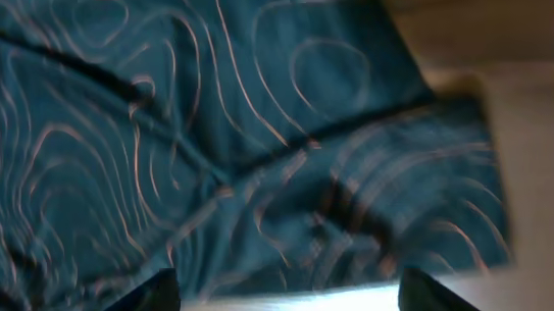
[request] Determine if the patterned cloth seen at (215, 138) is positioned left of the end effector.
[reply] yes
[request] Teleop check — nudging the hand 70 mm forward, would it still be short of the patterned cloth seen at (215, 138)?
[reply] yes
